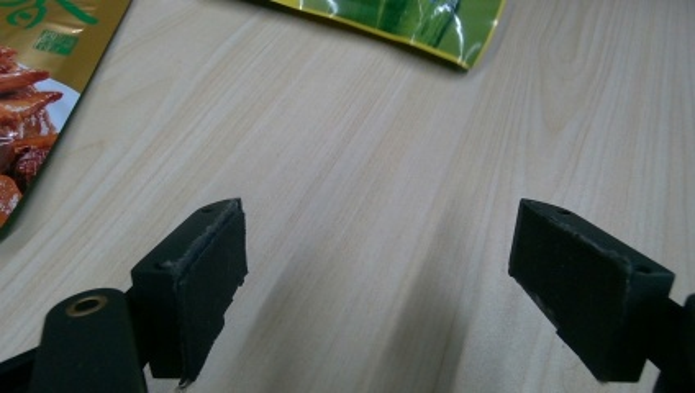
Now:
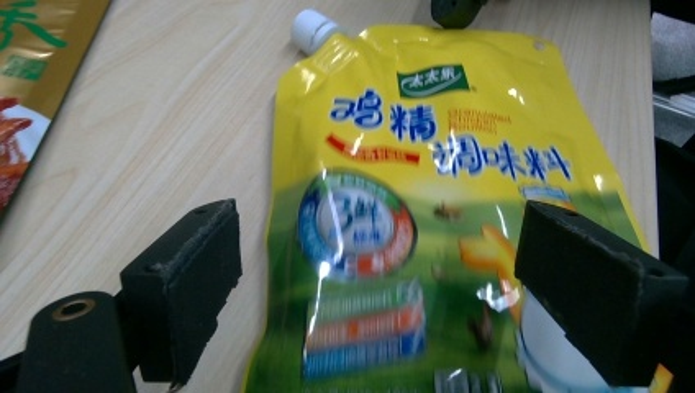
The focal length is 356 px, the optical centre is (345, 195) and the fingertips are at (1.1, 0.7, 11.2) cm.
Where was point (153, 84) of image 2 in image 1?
[181, 60]
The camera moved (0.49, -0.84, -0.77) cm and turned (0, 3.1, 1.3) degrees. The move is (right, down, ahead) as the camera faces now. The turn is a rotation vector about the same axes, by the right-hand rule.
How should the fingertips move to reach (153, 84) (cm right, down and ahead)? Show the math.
In image 1: (181, 60)
Lens distortion: small
With the camera's turn undone = (181, 60) rotated by (0, -3.1, -1.3) degrees = (154, 60)
Disparity in y = 60 - 84 = -24 px
Pixels from centre = 60 - 195 = -135 px
Depth = (focal length * move down - pixels from centre * move ahead) / disparity = (356 * (-0.84) - (-135) * (-0.77)) / (-24) = (-299.04 - 103.95) / (-24) = -402.99 / (-24) = 16.8 cm
Right of the camera ~ -9.2 cm
Down from the camera ~ -5.3 cm
Offset = (right, down, depth) - fingertips = (-9.2, -5.3, 16.8) - (1.1, 0.7, 11.2) = (-10.3, -6.0, 5.6) cm
Between the fingers? no
